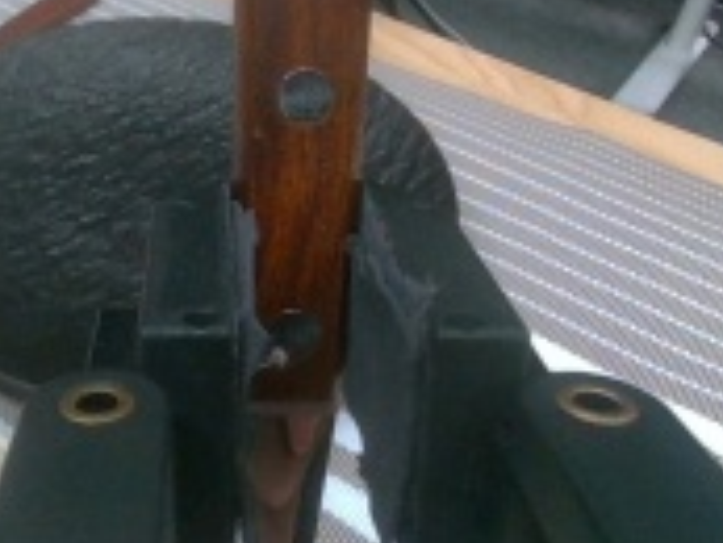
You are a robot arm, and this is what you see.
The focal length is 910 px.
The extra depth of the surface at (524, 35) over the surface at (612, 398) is 1660 mm.
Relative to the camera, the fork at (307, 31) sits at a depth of 82 mm.
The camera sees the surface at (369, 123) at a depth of 364 mm.
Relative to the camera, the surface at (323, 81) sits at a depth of 84 mm.
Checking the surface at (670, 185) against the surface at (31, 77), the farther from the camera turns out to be the surface at (670, 185).
